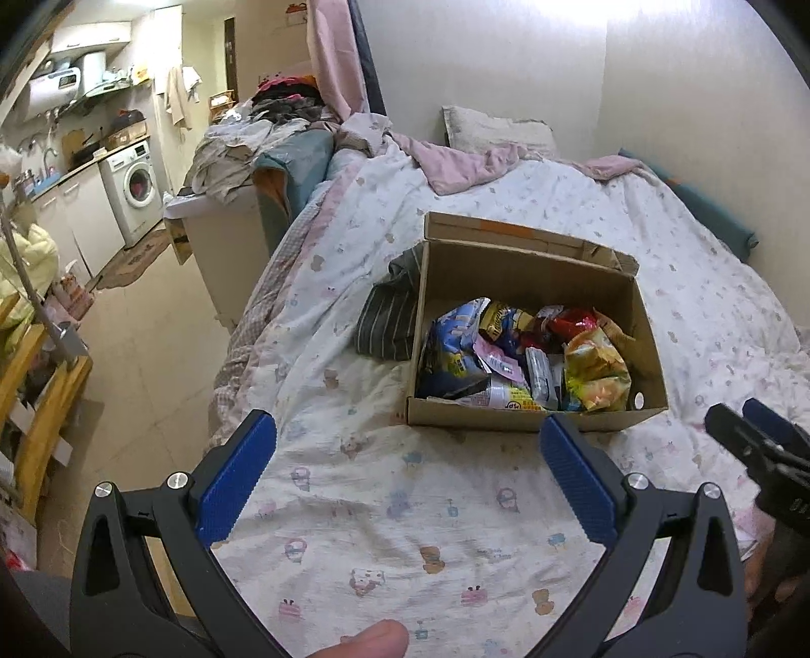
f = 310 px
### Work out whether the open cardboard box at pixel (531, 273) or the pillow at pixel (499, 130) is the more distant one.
It's the pillow.

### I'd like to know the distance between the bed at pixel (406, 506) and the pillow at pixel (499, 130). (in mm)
Just about 1660 mm.

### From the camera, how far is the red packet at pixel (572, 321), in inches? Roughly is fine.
Roughly 13 in.

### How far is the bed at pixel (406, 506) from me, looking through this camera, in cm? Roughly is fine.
Depth: 25 cm.

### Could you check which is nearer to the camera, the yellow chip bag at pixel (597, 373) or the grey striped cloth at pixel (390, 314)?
The closer one is the yellow chip bag.

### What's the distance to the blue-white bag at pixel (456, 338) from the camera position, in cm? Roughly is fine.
Roughly 29 cm.

